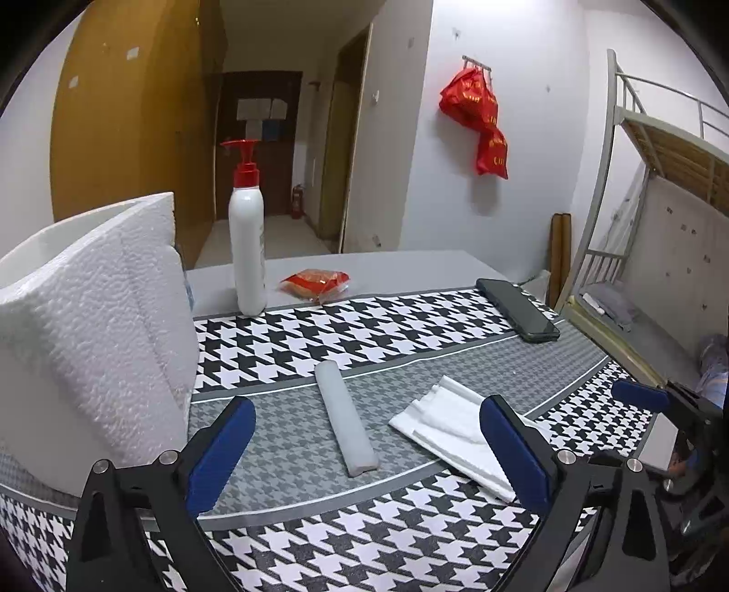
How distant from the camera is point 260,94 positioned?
2.484 metres

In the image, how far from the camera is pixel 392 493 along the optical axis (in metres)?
0.164

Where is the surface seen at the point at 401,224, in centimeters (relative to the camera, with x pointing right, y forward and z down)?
(17.5, 135.1, -46.6)

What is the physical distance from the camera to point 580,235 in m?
1.741

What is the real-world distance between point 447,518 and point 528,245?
2095mm

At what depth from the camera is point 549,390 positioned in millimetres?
259

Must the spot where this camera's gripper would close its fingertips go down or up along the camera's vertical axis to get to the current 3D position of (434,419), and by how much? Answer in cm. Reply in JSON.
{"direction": "down", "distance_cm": 4.6}

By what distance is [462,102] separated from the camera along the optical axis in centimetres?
95.0

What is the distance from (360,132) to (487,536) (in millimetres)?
2077

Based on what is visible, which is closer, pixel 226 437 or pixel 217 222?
pixel 226 437

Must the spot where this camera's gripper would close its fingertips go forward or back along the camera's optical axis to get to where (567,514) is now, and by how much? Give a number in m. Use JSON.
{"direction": "back", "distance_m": 0.090}

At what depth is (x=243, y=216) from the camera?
0.824ft

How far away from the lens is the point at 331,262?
462mm

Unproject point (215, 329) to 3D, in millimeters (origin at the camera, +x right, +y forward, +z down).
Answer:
(-171, 285, 15)

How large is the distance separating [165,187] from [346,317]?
1.639m

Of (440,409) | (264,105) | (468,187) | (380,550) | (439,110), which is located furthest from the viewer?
(264,105)

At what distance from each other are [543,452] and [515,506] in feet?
0.465

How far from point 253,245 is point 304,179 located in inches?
139.34

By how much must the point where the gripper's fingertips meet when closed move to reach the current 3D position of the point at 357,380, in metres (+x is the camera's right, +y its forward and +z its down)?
(-0.008, 0.121, 0.024)

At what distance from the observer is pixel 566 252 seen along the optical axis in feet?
5.976

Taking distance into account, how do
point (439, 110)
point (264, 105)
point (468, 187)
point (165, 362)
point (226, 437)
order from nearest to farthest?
point (226, 437) → point (165, 362) → point (439, 110) → point (468, 187) → point (264, 105)

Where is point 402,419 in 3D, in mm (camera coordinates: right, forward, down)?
(28, 211, 81)

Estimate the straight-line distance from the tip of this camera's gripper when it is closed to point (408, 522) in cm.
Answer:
10.3

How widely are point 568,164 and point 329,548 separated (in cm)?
247.5

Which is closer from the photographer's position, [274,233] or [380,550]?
[380,550]

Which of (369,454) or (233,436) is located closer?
(233,436)

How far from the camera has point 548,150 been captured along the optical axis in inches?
54.03
